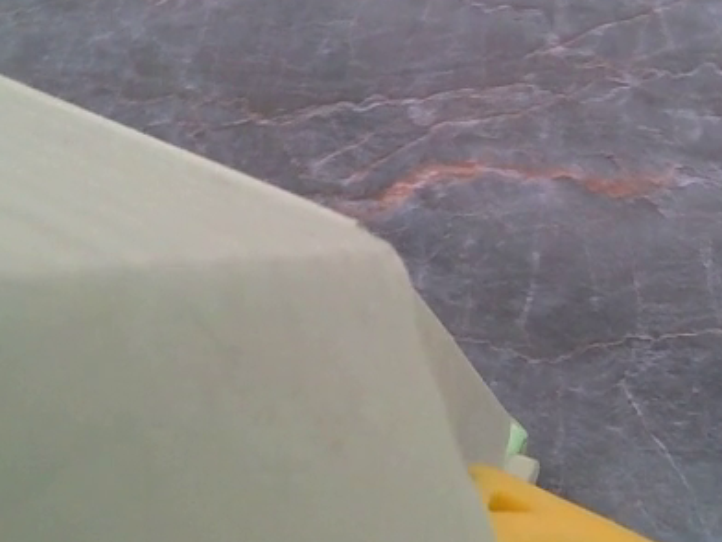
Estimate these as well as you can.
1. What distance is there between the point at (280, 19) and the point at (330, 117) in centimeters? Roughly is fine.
5
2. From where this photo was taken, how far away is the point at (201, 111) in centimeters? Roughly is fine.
26
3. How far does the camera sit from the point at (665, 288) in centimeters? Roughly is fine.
18
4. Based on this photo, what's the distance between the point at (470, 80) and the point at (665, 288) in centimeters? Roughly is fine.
9
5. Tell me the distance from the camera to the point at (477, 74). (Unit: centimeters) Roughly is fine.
23
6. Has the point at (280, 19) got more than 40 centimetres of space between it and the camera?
No.
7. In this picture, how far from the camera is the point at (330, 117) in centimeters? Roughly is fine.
24
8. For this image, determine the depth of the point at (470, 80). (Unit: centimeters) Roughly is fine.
23
